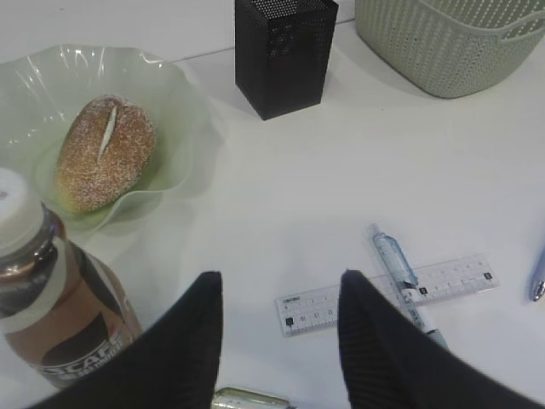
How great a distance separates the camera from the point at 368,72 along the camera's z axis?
498mm

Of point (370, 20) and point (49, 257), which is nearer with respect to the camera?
point (49, 257)

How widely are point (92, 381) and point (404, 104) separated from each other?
44.9cm

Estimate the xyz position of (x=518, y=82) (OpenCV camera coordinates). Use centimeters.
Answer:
(28.8, -12.8, 49.7)

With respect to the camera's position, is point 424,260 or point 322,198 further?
point 322,198

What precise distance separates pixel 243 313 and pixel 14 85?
0.947ft

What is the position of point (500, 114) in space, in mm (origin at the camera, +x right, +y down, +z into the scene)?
(246, -83, 457)

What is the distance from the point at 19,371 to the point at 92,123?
0.174 metres

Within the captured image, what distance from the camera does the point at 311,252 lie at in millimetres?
334

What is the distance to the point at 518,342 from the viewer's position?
11.66 inches

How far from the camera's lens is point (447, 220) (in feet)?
1.187

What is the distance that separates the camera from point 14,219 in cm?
14.8

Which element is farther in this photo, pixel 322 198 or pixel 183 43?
pixel 183 43

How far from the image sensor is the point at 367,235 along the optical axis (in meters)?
0.348

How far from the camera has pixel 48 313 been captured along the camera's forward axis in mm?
183

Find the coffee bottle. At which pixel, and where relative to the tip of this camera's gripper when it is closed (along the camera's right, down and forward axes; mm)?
(52, 298), offset (-97, 14, 60)

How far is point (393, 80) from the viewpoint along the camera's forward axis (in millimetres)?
491

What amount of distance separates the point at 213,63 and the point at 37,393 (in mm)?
368
